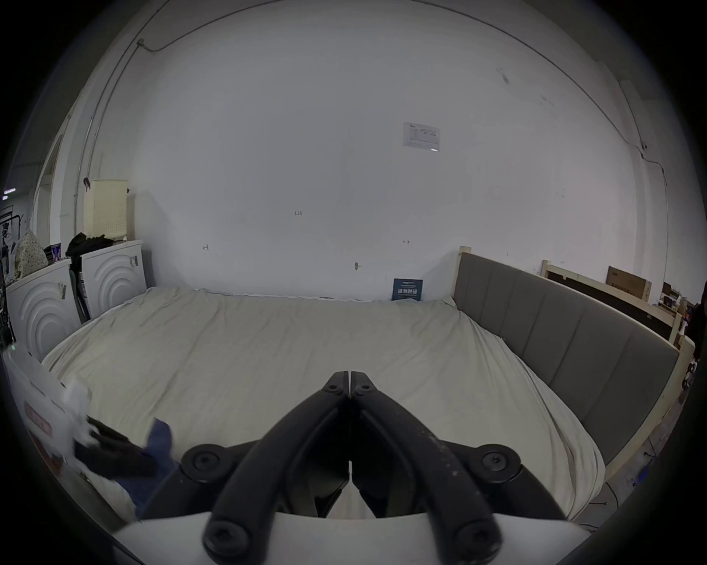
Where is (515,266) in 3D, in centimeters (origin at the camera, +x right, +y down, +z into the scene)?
(113.5, -11.7, 117.9)

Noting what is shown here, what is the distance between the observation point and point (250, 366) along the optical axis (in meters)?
0.528

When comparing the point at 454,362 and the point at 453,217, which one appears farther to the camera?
the point at 453,217

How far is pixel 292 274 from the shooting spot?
1180 millimetres

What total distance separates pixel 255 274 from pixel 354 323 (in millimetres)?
714

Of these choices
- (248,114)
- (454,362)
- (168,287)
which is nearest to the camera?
(454,362)

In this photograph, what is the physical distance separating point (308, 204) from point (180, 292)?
952 millimetres

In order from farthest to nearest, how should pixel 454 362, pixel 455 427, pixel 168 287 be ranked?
1. pixel 168 287
2. pixel 454 362
3. pixel 455 427

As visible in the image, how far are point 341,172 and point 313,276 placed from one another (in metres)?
0.604

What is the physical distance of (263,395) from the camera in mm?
437

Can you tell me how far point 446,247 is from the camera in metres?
1.150

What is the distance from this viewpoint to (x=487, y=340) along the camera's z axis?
2.163 ft

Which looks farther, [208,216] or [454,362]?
[208,216]

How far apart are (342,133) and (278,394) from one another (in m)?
1.228

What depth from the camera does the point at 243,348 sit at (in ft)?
1.996

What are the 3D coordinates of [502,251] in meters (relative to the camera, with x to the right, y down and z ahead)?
(0.990, -0.209, 1.153)

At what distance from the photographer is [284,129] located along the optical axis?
947 mm

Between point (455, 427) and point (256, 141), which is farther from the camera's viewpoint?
point (256, 141)

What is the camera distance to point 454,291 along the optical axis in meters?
1.117

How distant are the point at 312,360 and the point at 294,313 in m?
0.376

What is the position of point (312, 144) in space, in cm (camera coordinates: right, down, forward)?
(-22.9, -76.9, 98.3)

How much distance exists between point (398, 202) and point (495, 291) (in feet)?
2.237

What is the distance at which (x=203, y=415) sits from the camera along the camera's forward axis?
33.0 cm
